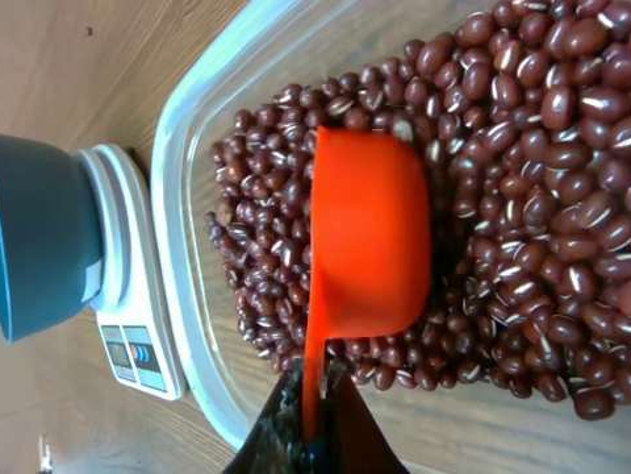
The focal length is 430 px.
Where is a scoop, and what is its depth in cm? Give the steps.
Pixel: (370, 271)
Opposite edges: (310, 284), (428, 289)
Span in the image = sqrt((428 - 310)**2 + (289 - 284)**2) = 118 px
True span ~ 2.8 cm
Depth = focal length * true span / span in the image = 430 * 2.8 / 118 = 10.2 cm
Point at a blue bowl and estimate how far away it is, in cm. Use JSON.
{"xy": [36, 203], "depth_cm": 28.7}
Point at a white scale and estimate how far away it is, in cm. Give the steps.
Pixel: (129, 300)
Opposite edges: (99, 145), (147, 393)
Span in the image = sqrt((147 - 99)**2 + (393 - 145)**2) = 253 px
True span ~ 21.5 cm
Depth = focal length * true span / span in the image = 430 * 21.5 / 253 = 36.5 cm
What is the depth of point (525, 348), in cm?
10.1
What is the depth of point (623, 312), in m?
0.080
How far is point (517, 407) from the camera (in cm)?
14.0
